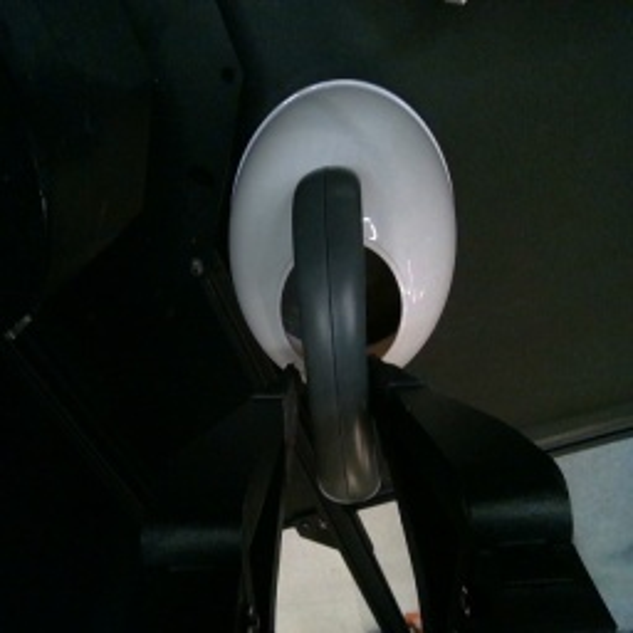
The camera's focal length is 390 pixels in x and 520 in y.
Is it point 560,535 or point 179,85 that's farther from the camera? point 179,85
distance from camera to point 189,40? 0.179 m
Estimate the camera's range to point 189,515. 0.071 m
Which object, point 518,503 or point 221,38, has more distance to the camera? point 221,38
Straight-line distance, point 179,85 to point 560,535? 0.198 m
